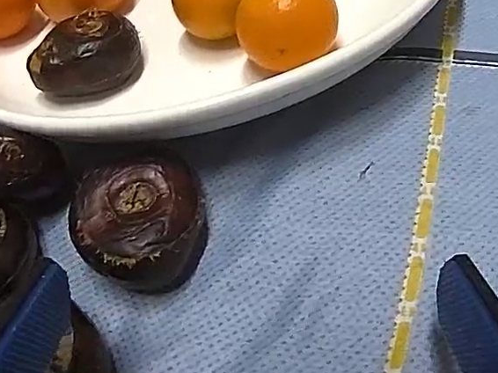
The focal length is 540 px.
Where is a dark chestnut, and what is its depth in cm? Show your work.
Location: (136, 220)
Endpoints: (73, 244), (204, 208)
Span in pixels = √((204 − 73)² + (244 − 208)²) = 136 px
Physical span ≈ 4.0 cm
Distance = focal length × physical span / span in pixels = 540 × 4.0 / 136 = 15.9 cm
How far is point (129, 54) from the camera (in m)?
0.20
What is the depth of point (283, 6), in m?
0.18
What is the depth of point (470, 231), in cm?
14.9
